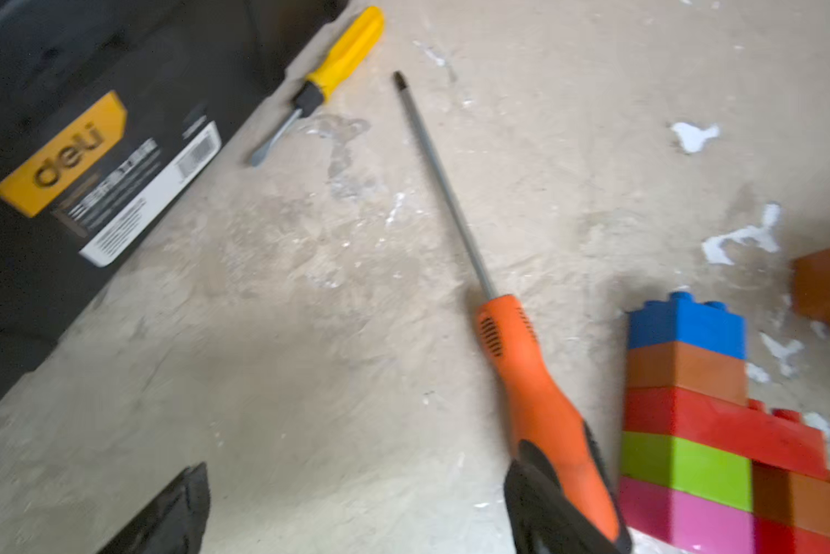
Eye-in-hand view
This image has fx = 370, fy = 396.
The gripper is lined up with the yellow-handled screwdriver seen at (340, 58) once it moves 1.3 cm left and 9.8 cm up.
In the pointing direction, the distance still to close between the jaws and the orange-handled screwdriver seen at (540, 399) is 5.9 cm.
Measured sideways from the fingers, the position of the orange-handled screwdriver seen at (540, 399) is 7.8 cm right.
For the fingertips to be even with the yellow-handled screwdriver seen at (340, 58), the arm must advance 19.2 cm.
